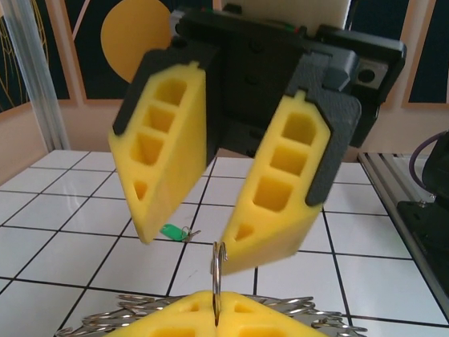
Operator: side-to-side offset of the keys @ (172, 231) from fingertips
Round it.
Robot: From here, 0.06 m to the left.
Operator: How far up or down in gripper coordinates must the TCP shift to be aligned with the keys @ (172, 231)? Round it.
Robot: Shift 0.19 m down.
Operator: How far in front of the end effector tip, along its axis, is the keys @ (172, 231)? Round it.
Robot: Around 0.32 m to go.
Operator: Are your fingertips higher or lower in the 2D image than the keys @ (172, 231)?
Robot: The fingertips are lower in the 2D image.
